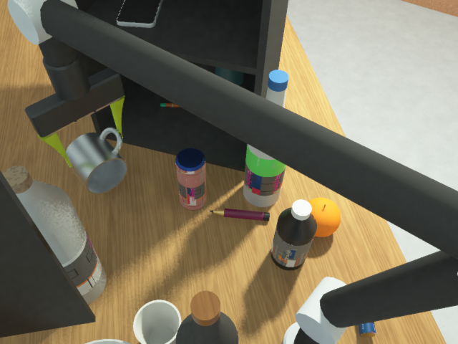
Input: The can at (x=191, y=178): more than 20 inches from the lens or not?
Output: Yes.
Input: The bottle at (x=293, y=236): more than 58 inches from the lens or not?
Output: No.
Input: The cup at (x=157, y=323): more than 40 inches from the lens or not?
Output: No.
